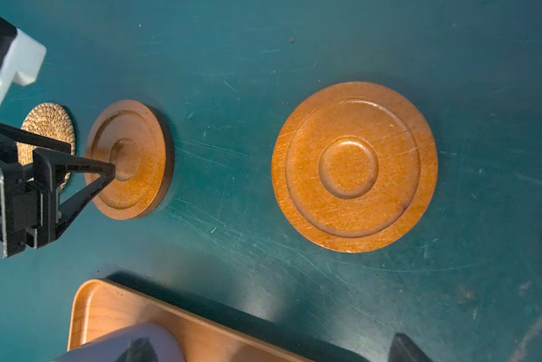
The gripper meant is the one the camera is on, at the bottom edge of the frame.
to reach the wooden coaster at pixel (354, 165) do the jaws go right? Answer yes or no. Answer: Yes
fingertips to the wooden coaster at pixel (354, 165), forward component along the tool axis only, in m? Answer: 0.128 meters
